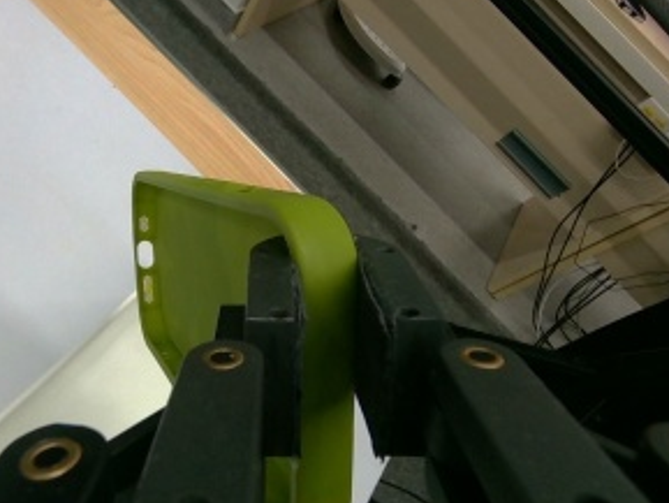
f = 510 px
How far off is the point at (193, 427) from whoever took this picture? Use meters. 0.06 m from the camera.
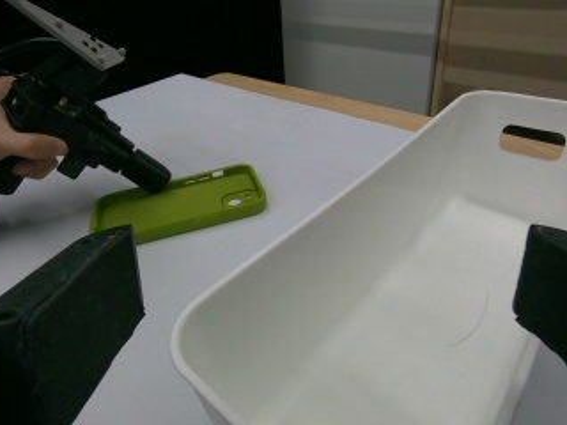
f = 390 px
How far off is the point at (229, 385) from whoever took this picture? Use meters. 0.16 m from the camera.
